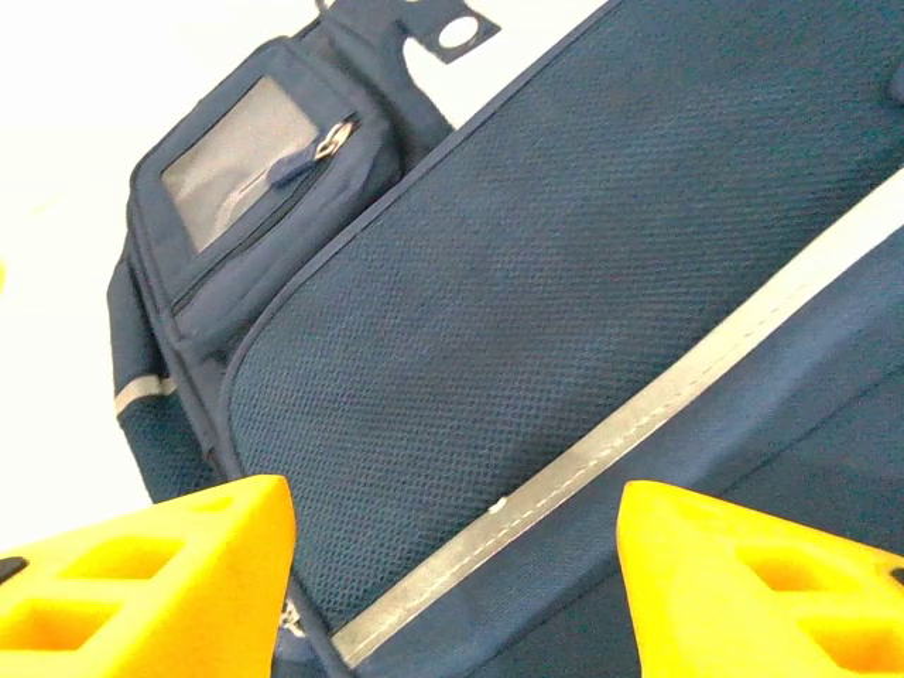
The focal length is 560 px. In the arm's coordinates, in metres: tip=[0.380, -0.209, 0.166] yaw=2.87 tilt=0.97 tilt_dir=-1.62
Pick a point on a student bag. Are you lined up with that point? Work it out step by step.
Student bag: pixel (565, 283)
Spot straight below the gripper: (502, 526)
Gap right in the picture ≈ 0.019 m
Gap up in the picture ≈ 0.057 m
Picture right, in the arm's axes = (cos(yaw), sin(yaw)) = (cos(2.87), sin(2.87)) = (-0.963, 0.268)
Picture up, in the arm's axes = (-sin(yaw), cos(yaw)) = (-0.268, -0.963)
Move = gap right × picture right + gap up × picture up = 0.019 × (-0.963, 0.268) + 0.057 × (-0.268, -0.963) = (-0.034, -0.050) m
New position = tip + move = (0.380, -0.209) + (-0.034, -0.050) = (0.346, -0.259) m
Length of the move = √((-0.034)² + (-0.050)²) = 0.060 m
Lined up (within 0.02 m)? 0.060 ≥ 0.02, so no
